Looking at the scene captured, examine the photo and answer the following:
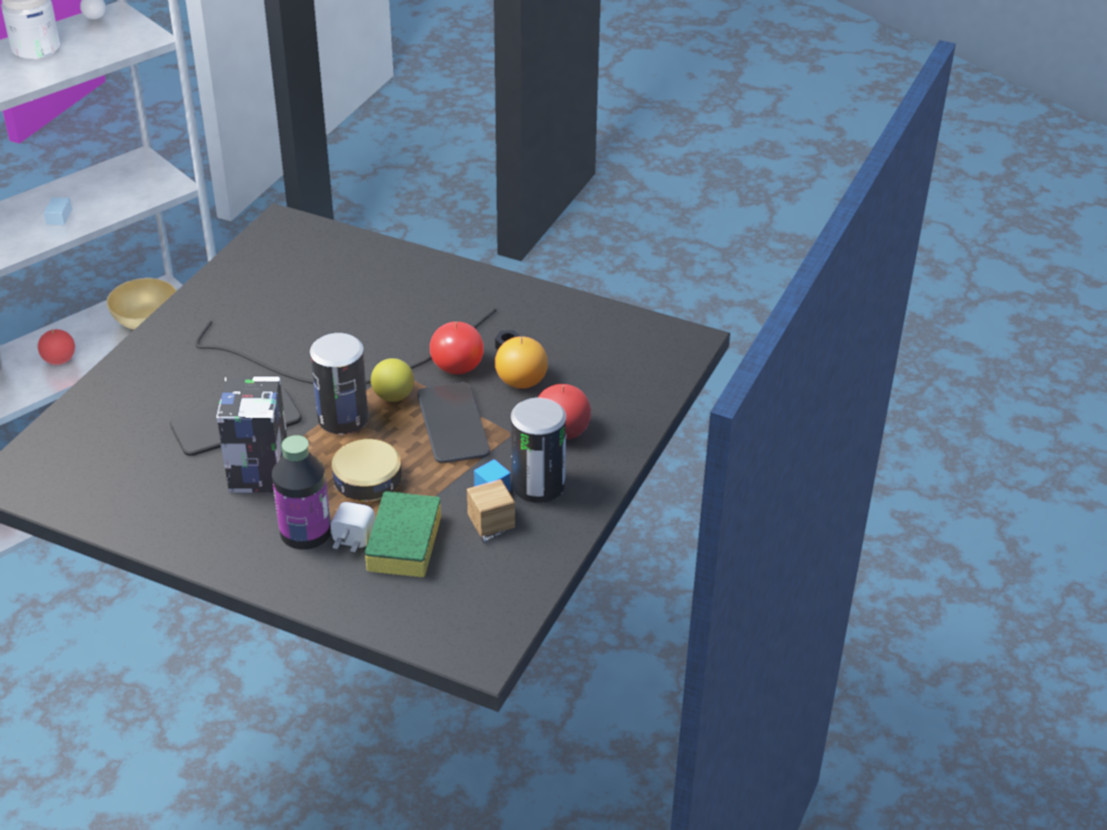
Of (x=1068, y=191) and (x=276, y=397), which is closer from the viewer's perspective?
(x=276, y=397)

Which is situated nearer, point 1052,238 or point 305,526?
point 305,526

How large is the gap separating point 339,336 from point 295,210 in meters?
0.503

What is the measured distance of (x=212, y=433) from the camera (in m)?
2.118

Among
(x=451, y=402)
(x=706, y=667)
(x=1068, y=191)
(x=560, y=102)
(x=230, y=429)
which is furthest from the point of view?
(x=1068, y=191)

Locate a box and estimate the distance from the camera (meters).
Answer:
(251, 432), 1.980 meters

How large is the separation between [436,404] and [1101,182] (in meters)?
2.712

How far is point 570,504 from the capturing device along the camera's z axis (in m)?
2.036

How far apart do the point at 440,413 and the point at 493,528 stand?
0.227m

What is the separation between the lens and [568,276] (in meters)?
3.944

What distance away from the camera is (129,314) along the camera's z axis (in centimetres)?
327.2

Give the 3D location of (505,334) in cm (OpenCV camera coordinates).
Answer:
(-6.7, -11.1, 227.2)

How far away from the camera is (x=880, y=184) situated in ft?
5.681

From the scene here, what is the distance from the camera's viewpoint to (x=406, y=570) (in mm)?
1932

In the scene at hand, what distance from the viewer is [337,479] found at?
79.85 inches

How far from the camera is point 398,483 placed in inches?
80.55

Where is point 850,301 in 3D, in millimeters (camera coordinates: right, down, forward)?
(317, -122, 1763)

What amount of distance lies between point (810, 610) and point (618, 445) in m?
0.333
